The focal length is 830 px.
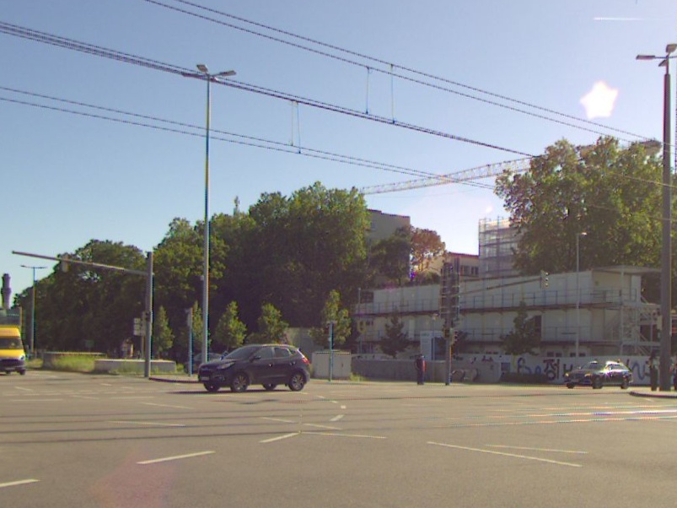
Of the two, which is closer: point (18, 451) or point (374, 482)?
point (374, 482)

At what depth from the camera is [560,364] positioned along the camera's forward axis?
211ft

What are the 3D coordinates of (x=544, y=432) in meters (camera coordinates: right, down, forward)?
(3.37, 2.82, 13.47)

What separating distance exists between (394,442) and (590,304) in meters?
57.7

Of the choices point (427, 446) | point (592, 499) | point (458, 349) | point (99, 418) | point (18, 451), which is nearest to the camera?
point (592, 499)

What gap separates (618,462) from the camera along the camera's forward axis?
10.1m

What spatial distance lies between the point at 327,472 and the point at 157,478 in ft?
5.65

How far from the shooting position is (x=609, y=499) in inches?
302

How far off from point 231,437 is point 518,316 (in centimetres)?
5706

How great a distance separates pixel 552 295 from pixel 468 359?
11278mm

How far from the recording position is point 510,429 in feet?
44.7

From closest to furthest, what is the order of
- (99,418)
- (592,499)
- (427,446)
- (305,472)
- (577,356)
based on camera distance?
1. (592,499)
2. (305,472)
3. (427,446)
4. (99,418)
5. (577,356)

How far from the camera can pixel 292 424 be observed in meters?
13.5

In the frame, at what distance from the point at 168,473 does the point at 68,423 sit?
572cm

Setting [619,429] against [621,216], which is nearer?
[619,429]

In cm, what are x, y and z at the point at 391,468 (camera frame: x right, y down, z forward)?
(58, 225, 889)

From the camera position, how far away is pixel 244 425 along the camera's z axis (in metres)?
13.2

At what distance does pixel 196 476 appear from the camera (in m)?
7.89

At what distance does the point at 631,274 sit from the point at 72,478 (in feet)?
218

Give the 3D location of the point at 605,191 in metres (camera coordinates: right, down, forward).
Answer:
(23.74, -5.27, 75.01)

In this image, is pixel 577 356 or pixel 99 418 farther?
pixel 577 356

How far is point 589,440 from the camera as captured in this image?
486 inches

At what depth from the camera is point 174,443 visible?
34.3 ft
